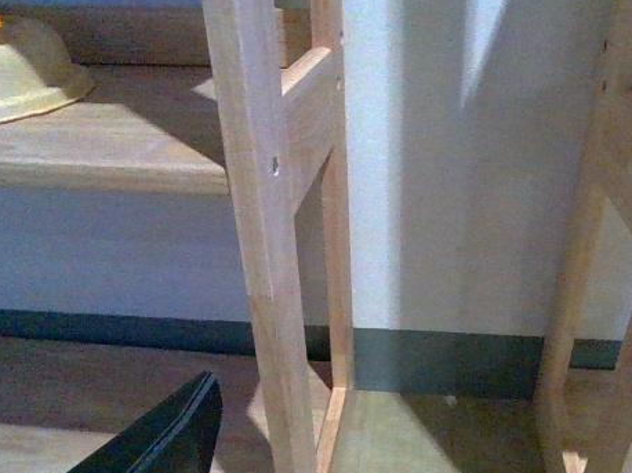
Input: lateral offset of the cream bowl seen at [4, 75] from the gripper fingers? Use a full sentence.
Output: The off-center distance of the cream bowl seen at [4, 75] from the gripper centerline is 27.9 cm to the left.
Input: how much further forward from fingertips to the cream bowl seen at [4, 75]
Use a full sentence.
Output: Counting only the direction the gripper points, the cream bowl seen at [4, 75] is ahead of the jaw tips by 32.8 cm.
